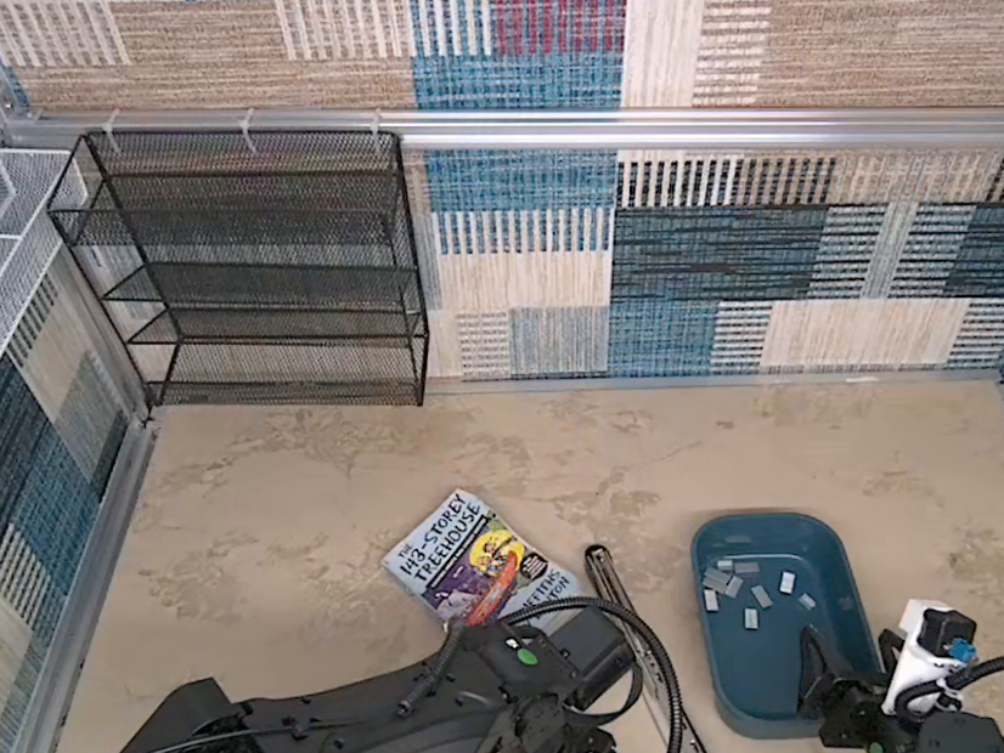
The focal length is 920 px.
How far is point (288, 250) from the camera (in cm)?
110.7
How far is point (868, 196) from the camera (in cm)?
106.9
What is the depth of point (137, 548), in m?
1.092
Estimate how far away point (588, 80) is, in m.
0.950
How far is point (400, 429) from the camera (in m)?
1.186
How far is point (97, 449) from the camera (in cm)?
118.1
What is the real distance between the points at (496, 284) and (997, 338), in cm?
66.9
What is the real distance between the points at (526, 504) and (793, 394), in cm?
39.9
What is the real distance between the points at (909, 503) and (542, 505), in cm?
44.2
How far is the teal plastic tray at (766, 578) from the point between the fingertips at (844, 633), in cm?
20.8
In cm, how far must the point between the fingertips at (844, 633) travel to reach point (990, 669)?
16.2
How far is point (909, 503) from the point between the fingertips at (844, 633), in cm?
35.1
